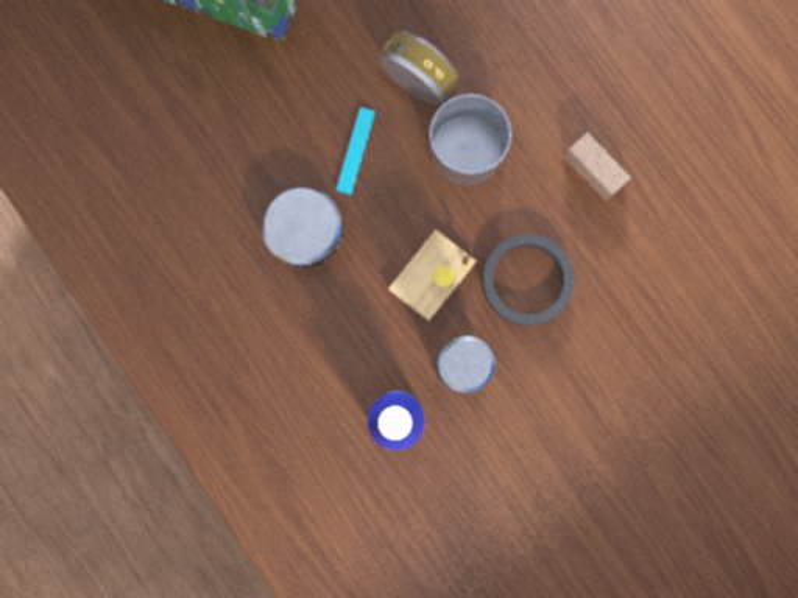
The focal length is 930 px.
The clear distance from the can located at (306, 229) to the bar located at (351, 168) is 1.3 cm.
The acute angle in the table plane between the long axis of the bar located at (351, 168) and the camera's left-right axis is 74°.
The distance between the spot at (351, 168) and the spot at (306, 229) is 8.9 cm.
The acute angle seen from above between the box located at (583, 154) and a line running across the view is 48°.
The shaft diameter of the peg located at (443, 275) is 2.3 cm.
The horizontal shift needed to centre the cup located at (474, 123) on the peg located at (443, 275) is 14.5 cm.
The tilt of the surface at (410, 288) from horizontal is 0°.
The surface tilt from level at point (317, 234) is 0°.
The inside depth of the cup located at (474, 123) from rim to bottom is 6.6 cm.
